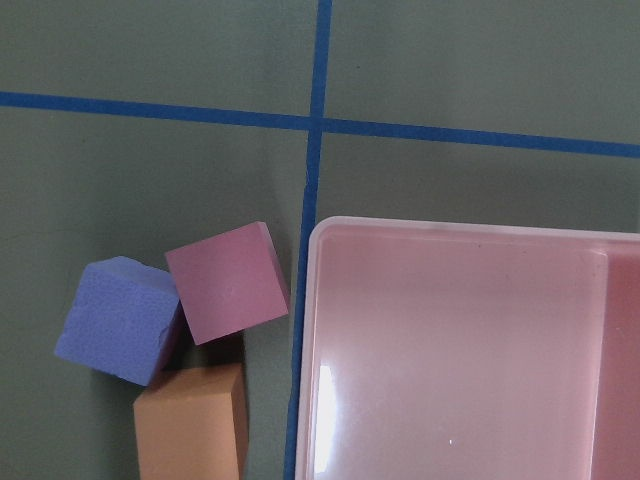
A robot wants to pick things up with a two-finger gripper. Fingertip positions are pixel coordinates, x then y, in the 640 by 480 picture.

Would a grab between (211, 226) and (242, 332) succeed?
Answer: Yes

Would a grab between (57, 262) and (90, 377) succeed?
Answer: No

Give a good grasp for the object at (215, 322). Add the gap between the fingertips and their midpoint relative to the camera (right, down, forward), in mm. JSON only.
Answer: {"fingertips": [[162, 236], [192, 352]], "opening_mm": 80, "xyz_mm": [-95, 38, 308]}

